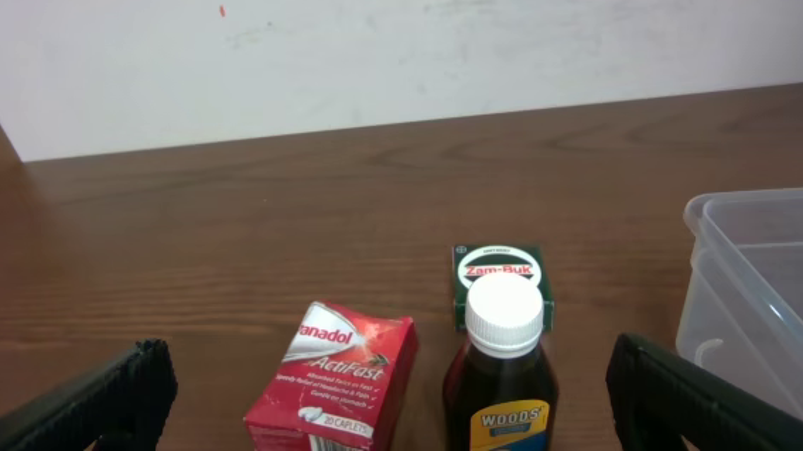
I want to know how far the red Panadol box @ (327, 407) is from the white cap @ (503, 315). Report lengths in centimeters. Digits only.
11.4

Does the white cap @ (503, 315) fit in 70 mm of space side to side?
yes

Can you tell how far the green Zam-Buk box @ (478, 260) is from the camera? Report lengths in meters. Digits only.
0.328

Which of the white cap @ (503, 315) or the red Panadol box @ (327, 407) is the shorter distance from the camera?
white cap

